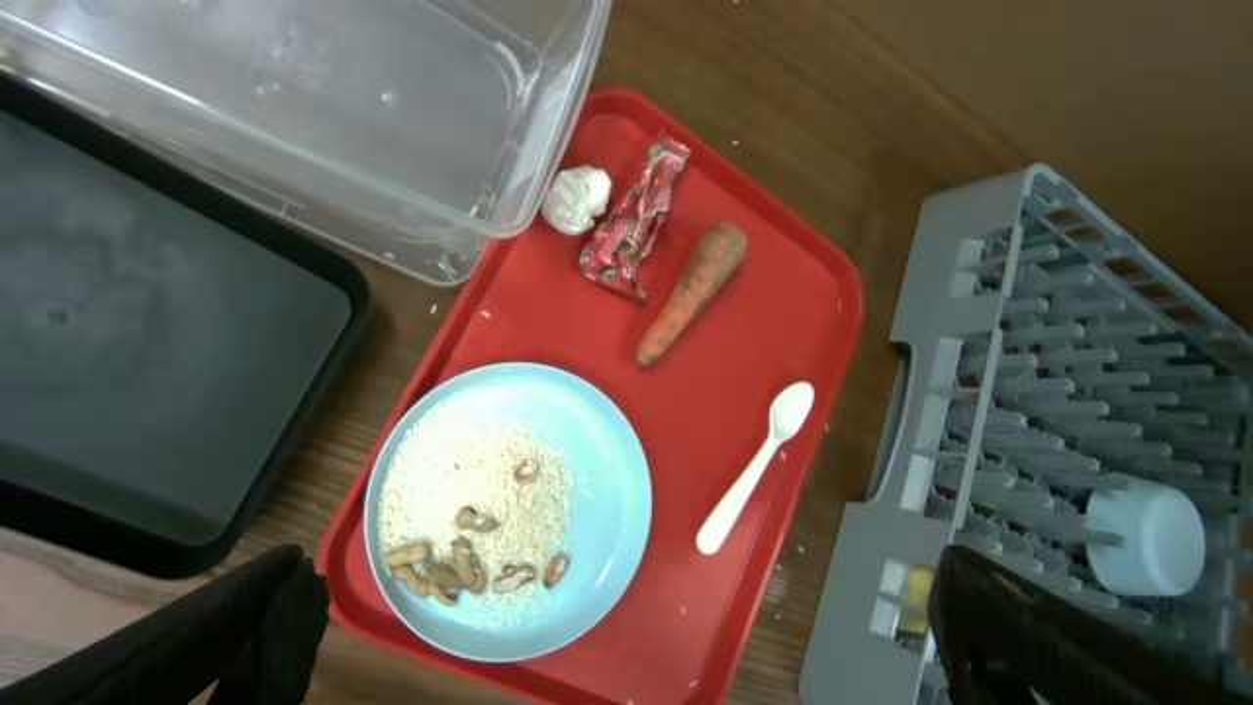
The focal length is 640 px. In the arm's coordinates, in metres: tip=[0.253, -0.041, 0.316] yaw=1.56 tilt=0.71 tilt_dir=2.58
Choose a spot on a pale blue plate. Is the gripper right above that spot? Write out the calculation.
Pale blue plate: at (519, 392)
Spot straight below the gripper: (407, 470)
Gap right in the picture: about 0.066 m
Gap up in the picture: about 0.050 m
Picture right, in the arm's axes = (cos(yaw), sin(yaw)) = (cos(1.56), sin(1.56)) = (0.011, 1.000)
Picture up, in the arm's axes = (-sin(yaw), cos(yaw)) = (-1.000, 0.011)
Move = gap right * picture right + gap up * picture up = 0.066 * (0.011, 1.000) + 0.050 * (-1.000, 0.011) = (-0.049, 0.067) m
Target = tip + move = (0.253, -0.041) + (-0.049, 0.067) = (0.204, 0.026) m
Distance to move = sqrt((-0.049)^2 + 0.067^2) = 0.083 m
Lined up (within 0.02 m)? 0.083 >= 0.02, so no
